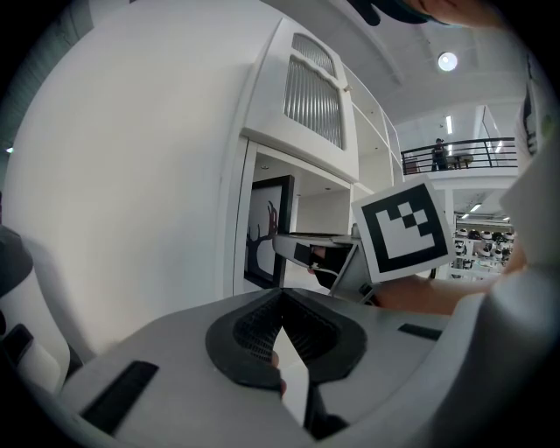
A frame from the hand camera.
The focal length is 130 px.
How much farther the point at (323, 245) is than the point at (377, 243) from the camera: 5 centimetres.
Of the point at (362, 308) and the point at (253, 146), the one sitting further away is the point at (253, 146).
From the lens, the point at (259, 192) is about 21 centimetres away.
